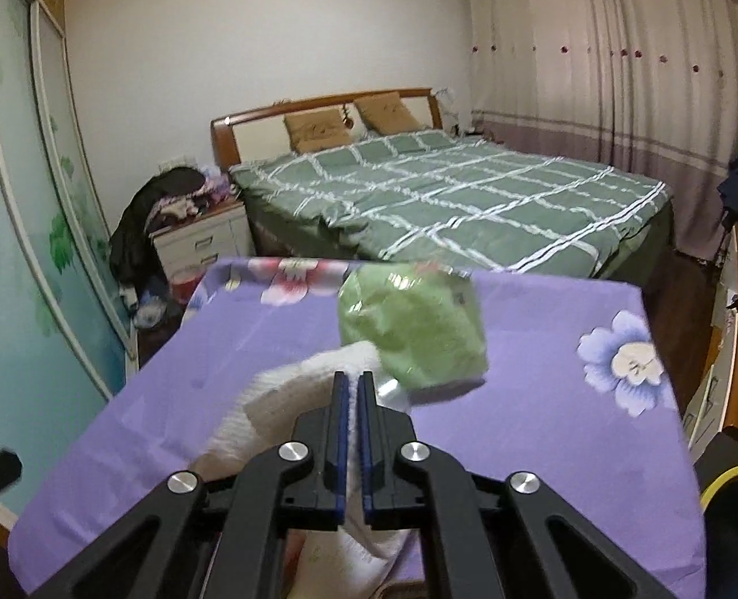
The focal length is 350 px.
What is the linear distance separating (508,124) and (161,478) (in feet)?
11.58

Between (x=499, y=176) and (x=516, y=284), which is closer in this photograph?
(x=516, y=284)

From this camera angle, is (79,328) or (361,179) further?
(361,179)

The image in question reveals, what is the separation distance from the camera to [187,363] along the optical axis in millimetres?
379

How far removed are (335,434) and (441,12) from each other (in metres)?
3.65

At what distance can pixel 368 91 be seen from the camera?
2448 mm

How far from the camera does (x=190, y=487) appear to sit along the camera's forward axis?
0.06m

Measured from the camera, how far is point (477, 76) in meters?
2.87

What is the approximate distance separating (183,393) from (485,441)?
30.7cm

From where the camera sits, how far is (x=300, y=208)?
145.9cm

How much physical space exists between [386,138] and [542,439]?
2.39 metres

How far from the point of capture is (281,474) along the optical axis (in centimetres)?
7.1

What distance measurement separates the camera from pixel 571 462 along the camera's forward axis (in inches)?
8.86

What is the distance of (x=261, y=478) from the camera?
2.70 inches

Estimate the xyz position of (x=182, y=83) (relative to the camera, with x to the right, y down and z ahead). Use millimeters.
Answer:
(-1197, -1421, 1733)

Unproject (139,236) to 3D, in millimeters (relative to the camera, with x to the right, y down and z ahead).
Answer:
(-1317, -366, 1693)

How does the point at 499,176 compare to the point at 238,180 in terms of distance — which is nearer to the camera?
the point at 499,176

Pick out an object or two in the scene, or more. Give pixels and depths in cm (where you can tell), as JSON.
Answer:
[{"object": "purple flowered tablecloth", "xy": [554, 426], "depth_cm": 25.8}, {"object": "white paper towel", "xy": [286, 403]}]
